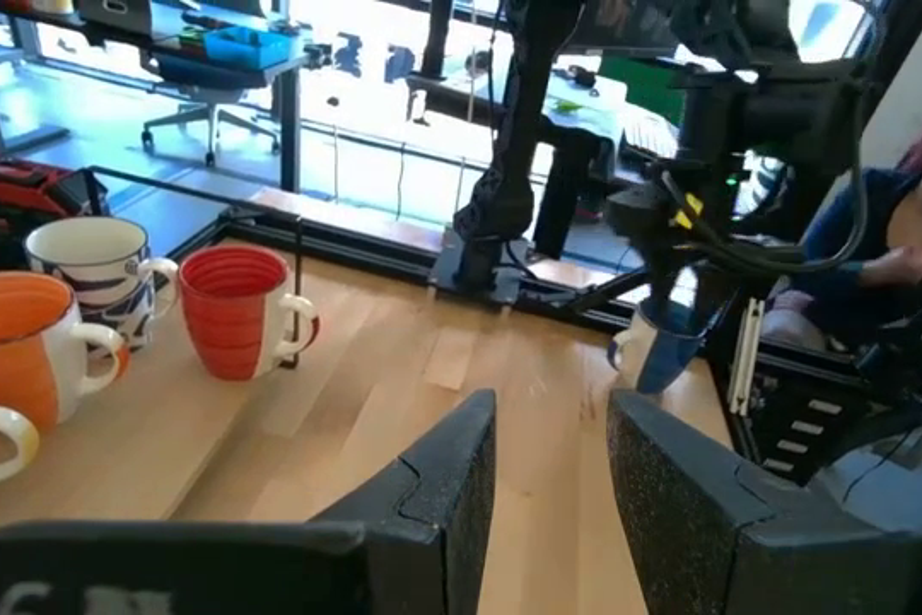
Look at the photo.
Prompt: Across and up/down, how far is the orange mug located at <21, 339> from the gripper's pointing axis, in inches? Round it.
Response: 13 in to the left, 3 in down.

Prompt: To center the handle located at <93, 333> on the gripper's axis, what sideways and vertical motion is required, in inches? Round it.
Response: 12 in to the left, 4 in down.

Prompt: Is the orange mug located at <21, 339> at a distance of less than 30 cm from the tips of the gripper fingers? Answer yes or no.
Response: No.

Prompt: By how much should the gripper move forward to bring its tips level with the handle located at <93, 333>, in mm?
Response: ~277 mm.

